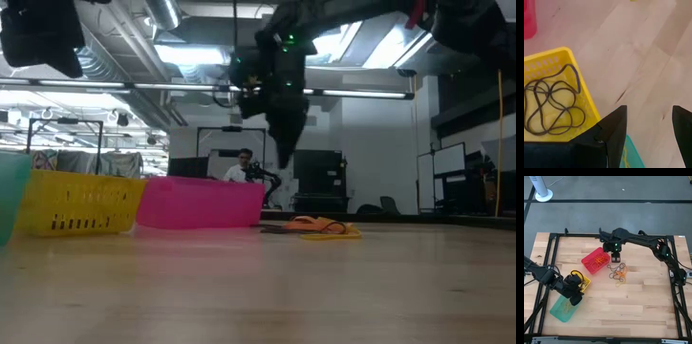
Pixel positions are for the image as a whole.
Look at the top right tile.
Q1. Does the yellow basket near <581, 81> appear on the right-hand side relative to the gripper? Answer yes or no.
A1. No

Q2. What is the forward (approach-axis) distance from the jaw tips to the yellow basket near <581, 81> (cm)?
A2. 8

